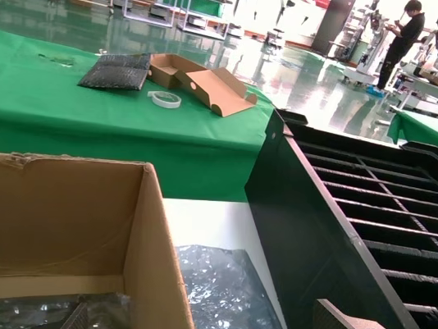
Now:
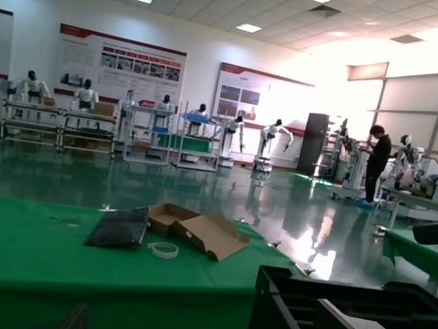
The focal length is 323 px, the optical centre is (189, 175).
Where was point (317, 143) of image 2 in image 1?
[340, 17]
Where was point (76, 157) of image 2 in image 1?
[71, 8]
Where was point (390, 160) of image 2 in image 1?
[415, 45]
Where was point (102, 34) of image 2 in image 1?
out of view
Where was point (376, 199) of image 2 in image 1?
[387, 88]
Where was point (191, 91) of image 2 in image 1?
out of view
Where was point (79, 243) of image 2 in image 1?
[73, 83]
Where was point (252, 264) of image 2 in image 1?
[257, 123]
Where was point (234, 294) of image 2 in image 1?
[236, 149]
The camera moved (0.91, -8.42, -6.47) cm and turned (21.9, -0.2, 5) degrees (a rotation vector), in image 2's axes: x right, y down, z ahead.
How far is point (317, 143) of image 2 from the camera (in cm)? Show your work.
In image 1: (340, 17)
Lens distortion: small
Corrected for the turn = (340, 17) rotated by (-21.9, 0.2, -5) degrees = (318, 140)
Disparity in y = 140 − 143 = -3 px, too small to triangulate
Depth ≈ 828.0 cm
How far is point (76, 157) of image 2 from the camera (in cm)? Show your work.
In image 1: (71, 8)
Lens distortion: small
Corrected for the turn = (71, 8) rotated by (-21.9, 0.2, -5) degrees = (77, 154)
Disparity in y = 154 − 157 = -3 px, too small to triangulate
Depth ≈ 626.4 cm
